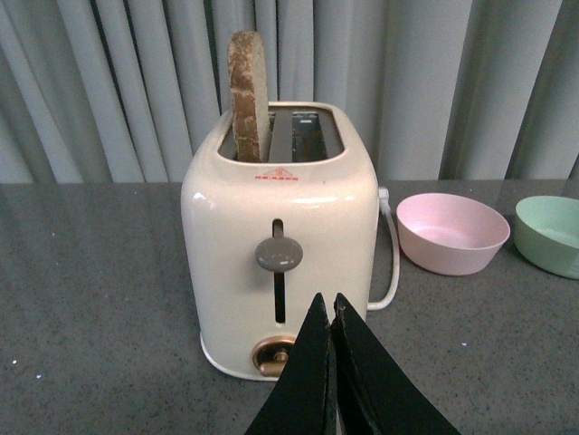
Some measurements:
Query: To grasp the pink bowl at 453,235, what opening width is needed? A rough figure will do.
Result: About 0.11m
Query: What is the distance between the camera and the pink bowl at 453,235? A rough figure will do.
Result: About 0.45m
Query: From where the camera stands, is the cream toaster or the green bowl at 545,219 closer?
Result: The cream toaster
